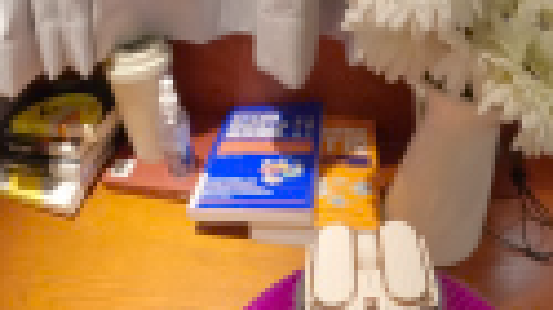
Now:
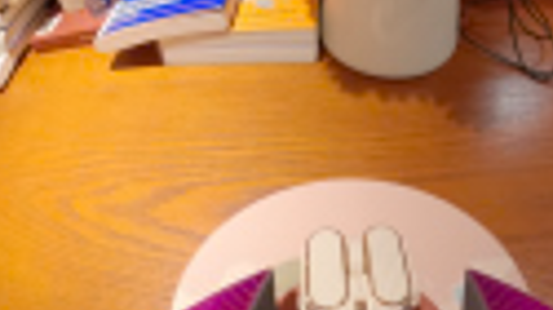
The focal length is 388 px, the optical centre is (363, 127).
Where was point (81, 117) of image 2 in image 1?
[174, 272]
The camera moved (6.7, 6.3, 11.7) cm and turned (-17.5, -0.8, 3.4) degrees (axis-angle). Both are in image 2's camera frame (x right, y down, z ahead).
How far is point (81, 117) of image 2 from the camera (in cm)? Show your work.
In image 1: (174, 272)
Lens distortion: too large to triangulate
Depth by eye ≈ 29.6 cm
